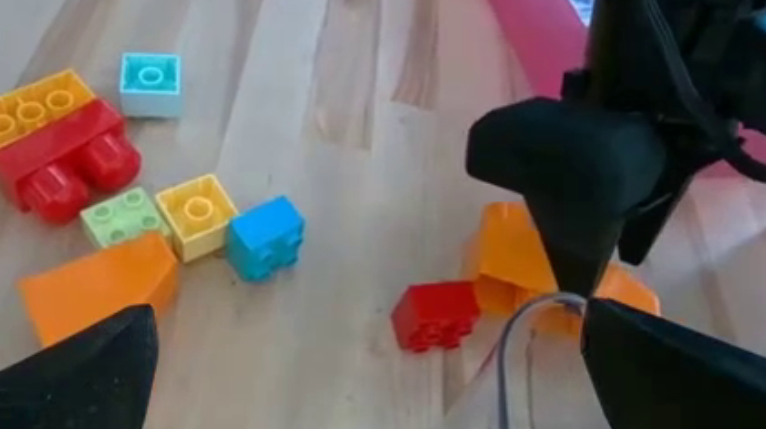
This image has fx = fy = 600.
**If someone pokes the right side of the blue block at (264, 235) from the camera's perspective, does it slide closer or farther with respect to the orange block at (122, 277)?**
Closer.

**Suppose the green block at (119, 219) gets bumped leftward in the photo. Does that move it toward the centre?**
No.

**For someone standing across from the camera and looking straight back at it, is the orange block at (122, 277) to the left or right of the blue block at (264, 235)?**
Right.

